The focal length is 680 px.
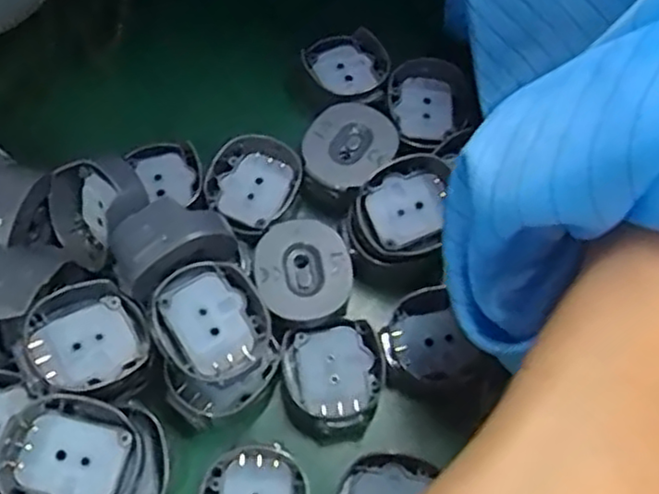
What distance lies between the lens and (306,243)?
17.7 centimetres

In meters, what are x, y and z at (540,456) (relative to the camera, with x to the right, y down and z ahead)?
(0.027, 0.027, 0.086)

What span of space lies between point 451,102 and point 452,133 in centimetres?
1.1

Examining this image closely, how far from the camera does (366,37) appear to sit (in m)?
0.21

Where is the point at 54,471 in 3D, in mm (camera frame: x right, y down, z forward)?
(-58, 48, 146)

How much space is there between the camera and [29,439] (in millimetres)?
147

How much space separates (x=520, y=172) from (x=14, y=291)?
0.12 m

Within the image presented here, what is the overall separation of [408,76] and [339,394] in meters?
0.10

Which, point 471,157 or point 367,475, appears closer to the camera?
point 471,157

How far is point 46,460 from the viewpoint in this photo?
14.6cm

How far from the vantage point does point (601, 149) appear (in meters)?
0.09

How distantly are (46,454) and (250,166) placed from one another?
0.09m

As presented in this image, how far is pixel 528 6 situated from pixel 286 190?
79 mm

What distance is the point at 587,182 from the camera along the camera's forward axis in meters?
0.09

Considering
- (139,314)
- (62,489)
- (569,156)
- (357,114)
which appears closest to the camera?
(569,156)

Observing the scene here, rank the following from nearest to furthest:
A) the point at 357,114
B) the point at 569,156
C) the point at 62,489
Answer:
the point at 569,156 → the point at 62,489 → the point at 357,114

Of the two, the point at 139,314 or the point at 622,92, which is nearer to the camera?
the point at 622,92

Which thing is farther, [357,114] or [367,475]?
[357,114]

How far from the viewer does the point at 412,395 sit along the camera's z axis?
17.4 cm

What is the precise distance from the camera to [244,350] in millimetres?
162

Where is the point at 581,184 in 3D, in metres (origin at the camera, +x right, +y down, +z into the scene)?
(0.035, -0.009, 0.095)

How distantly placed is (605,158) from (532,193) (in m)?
0.01

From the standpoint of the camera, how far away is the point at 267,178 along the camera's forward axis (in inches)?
7.56
